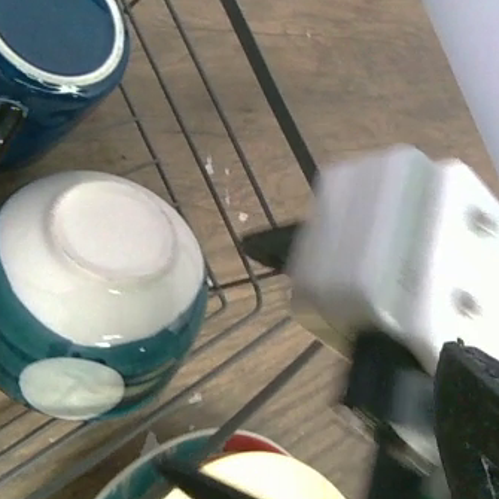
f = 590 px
[request] Which horizontal way, in image terms, does the dark blue glazed mug near (x=17, y=46) need to be moved to align with the gripper?
[reply] Right
[request] If the small white-and-teal bowl near (x=88, y=294) were slid to the dark blue glazed mug near (x=17, y=46), which way would it move in the image, down or up?
[reply] Up
[request] Judging by the photo, is the small white-and-teal bowl near (x=88, y=294) left of the gripper fingertips or right of them?
[reply] Left
